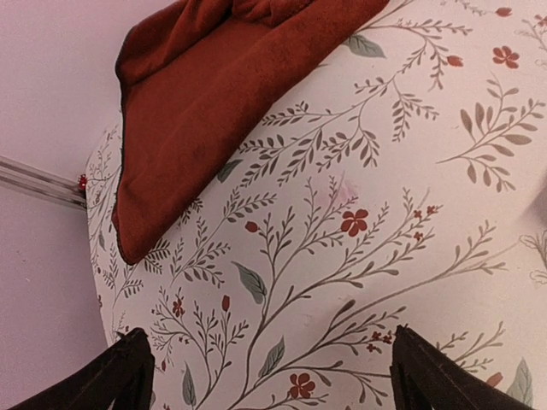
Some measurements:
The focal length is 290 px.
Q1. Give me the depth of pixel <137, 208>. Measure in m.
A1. 0.224 m

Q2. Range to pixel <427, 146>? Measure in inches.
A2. 5.0 in

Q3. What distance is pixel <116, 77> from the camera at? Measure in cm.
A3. 32.7 cm

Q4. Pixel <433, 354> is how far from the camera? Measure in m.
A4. 0.070 m

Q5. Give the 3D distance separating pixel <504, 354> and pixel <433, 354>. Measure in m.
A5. 0.055 m

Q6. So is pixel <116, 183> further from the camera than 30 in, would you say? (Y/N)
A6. N

